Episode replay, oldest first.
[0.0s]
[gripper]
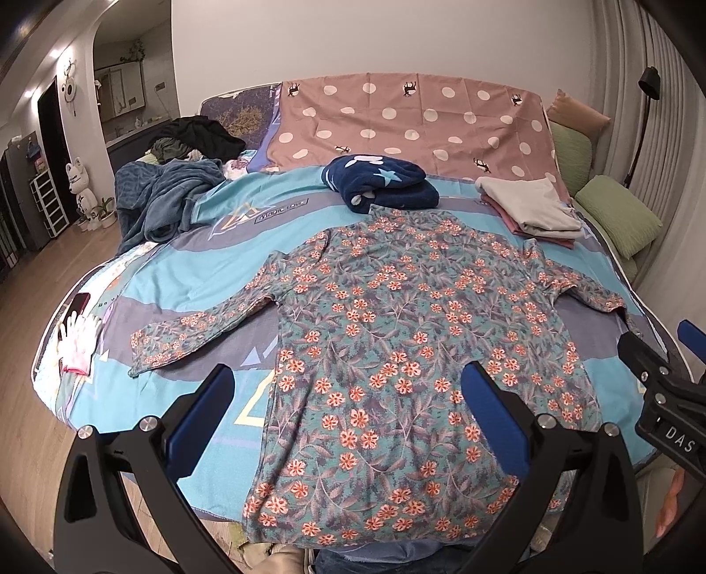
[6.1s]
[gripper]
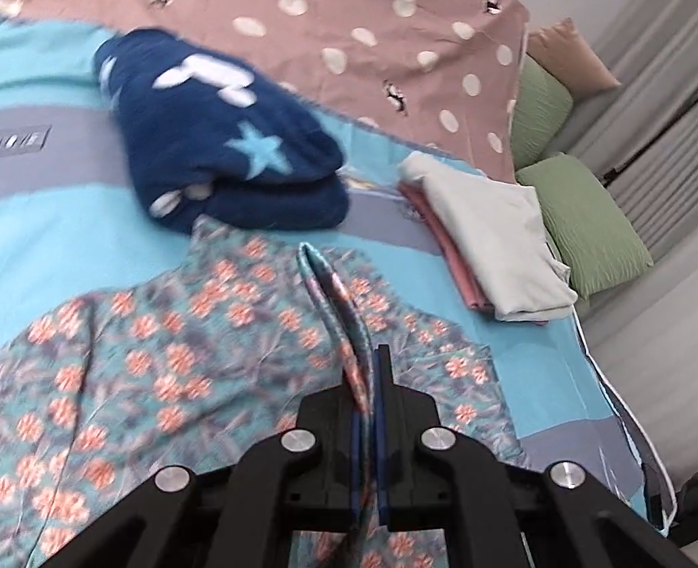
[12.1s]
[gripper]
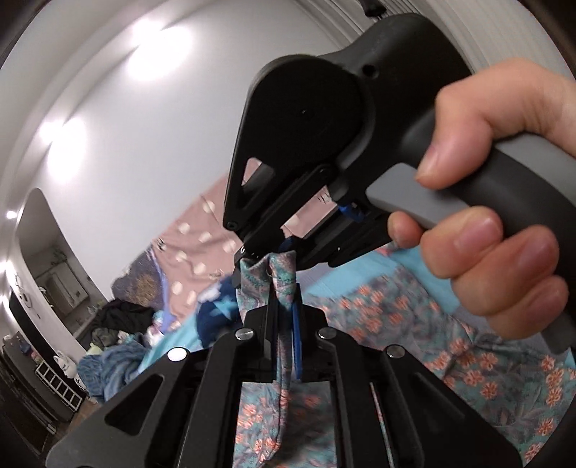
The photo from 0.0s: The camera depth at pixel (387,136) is 107.0cm.
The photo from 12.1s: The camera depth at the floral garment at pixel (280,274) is 10.8cm.
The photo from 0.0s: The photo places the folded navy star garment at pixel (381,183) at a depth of 54.3cm.
